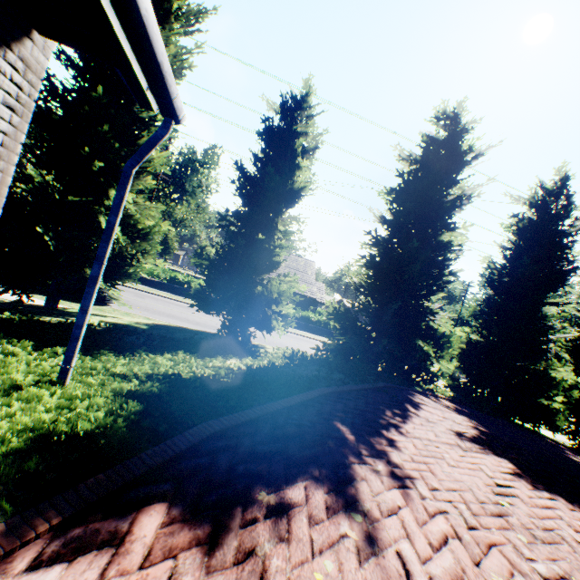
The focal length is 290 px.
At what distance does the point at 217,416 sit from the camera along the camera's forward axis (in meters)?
3.54

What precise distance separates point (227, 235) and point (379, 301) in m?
5.93

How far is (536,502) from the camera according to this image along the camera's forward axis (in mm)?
3625

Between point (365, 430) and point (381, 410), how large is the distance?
4.38 feet

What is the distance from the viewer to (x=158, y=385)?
12.4 ft

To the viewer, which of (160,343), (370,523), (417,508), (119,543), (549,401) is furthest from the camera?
(549,401)

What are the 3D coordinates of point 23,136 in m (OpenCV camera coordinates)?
(-2.79, -1.61, 3.04)

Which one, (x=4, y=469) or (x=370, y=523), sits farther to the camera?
(x=370, y=523)

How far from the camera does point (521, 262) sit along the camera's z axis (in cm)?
1133

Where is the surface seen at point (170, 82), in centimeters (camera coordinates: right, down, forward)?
(-109, -189, 265)

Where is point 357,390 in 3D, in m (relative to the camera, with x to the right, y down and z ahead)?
(1.45, 2.16, 6.24)

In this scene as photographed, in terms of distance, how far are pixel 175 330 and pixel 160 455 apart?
23.6ft

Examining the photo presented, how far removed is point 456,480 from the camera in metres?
3.54

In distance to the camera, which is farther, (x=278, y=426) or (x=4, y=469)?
(x=278, y=426)

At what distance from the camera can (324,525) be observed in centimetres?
224

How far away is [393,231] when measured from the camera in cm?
1114

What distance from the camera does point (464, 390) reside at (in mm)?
12016

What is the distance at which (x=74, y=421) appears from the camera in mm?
2520

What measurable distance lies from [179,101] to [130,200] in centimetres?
629

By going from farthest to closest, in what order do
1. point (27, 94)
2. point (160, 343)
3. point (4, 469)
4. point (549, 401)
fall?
point (549, 401) → point (160, 343) → point (27, 94) → point (4, 469)

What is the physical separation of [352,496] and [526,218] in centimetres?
1404

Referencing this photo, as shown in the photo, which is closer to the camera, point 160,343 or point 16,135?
point 16,135

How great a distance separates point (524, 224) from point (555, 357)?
35.8 meters
